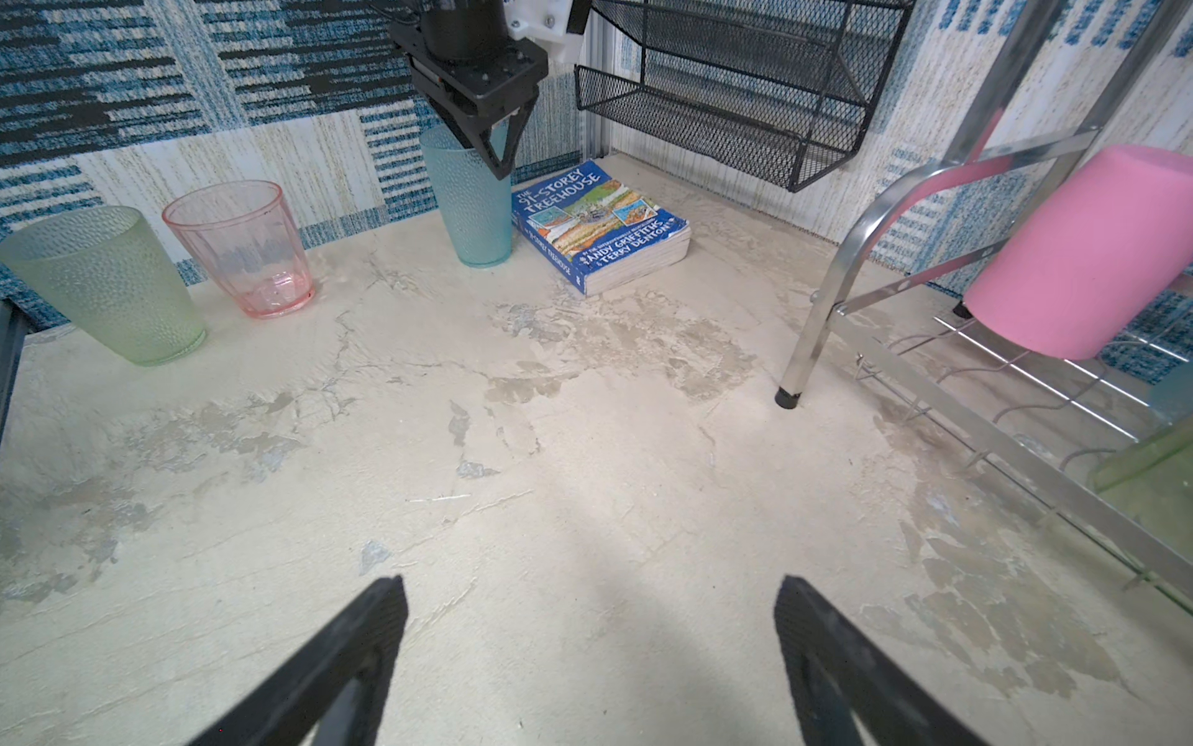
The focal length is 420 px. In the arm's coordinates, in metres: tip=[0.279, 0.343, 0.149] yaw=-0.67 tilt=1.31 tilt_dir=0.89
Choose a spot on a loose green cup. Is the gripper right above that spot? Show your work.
Loose green cup: pixel (107, 284)
Where the gripper would land: (583, 737)
Offset right in the image ≈ -0.332 m
Offset up in the image ≈ 0.222 m
Image right, in the arm's axes = (cos(yaw), sin(yaw)) = (cos(-0.67), sin(-0.67)) = (0.784, -0.621)
Image up, in the arm's axes = (-sin(yaw), cos(yaw)) = (0.621, 0.784)
Move = offset right × image right + offset up × image up = -0.332 × (0.784, -0.621) + 0.222 × (0.621, 0.784) = (-0.122, 0.380) m
Target = tip + move = (0.279, 0.343) + (-0.122, 0.380) = (0.157, 0.723) m
Length of the move = √((-0.122)² + 0.380²) = 0.399 m
Lined up (within 0.02 m)? 0.399 ≥ 0.02, so no
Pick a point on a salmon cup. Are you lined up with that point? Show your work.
Salmon cup: pixel (238, 248)
Where the gripper would land: (583, 737)
Offset right in the image ≈ -0.276 m
Offset up in the image ≈ 0.278 m
Image right, in the arm's axes = (cos(yaw), sin(yaw)) = (cos(-0.67), sin(-0.67)) = (0.784, -0.621)
Image up, in the arm's axes = (-sin(yaw), cos(yaw)) = (0.621, 0.784)
Move = offset right × image right + offset up × image up = -0.276 × (0.784, -0.621) + 0.278 × (0.621, 0.784) = (-0.044, 0.389) m
Target = tip + move = (0.279, 0.343) + (-0.044, 0.389) = (0.235, 0.732) m
Length of the move = √((-0.044)² + 0.389²) = 0.391 m
Lined up (within 0.02 m)? 0.391 ≥ 0.02, so no
